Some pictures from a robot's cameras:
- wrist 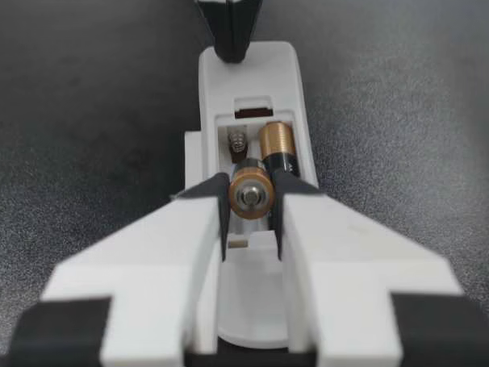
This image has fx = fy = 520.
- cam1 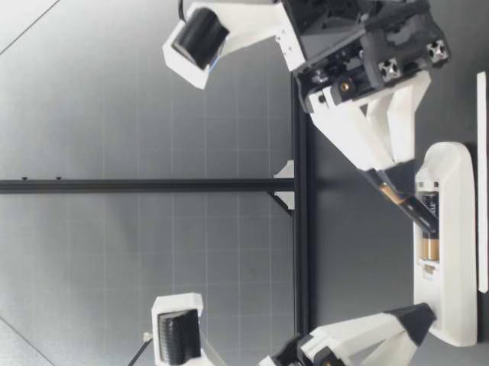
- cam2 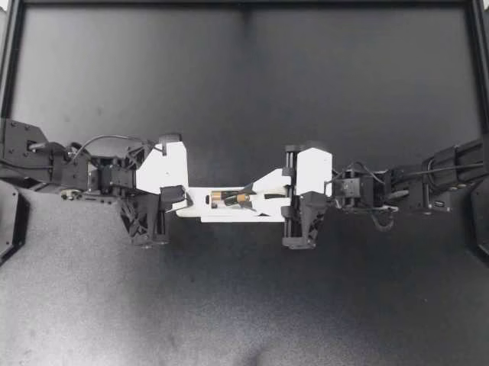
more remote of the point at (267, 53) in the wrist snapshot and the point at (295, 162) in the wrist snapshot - The point at (267, 53) in the wrist snapshot
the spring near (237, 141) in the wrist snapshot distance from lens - 20.8 centimetres
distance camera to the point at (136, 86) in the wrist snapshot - 25.3 centimetres
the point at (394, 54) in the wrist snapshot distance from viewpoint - 26.2 centimetres
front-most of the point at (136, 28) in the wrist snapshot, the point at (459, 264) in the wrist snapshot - The point at (459, 264) in the wrist snapshot
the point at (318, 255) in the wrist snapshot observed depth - 7.1 centimetres
